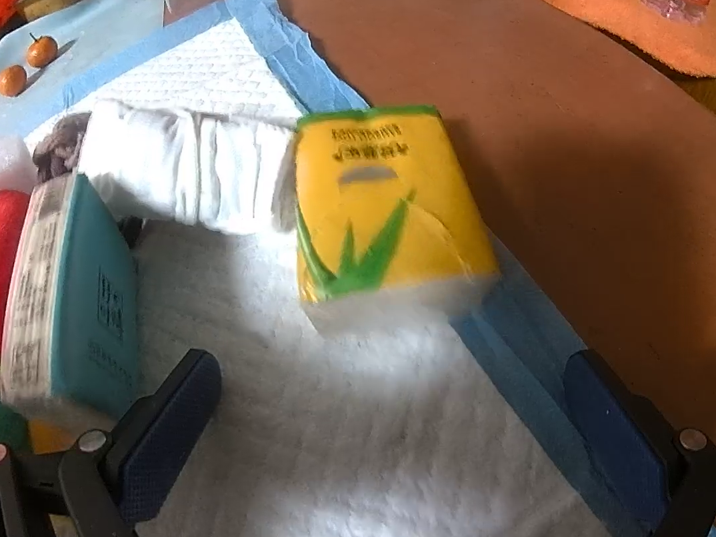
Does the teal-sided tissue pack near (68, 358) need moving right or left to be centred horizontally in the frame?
right
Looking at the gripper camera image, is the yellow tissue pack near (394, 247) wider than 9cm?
no
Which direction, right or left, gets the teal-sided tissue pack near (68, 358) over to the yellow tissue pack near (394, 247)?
right
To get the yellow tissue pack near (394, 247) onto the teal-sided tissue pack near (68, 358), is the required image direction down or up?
down
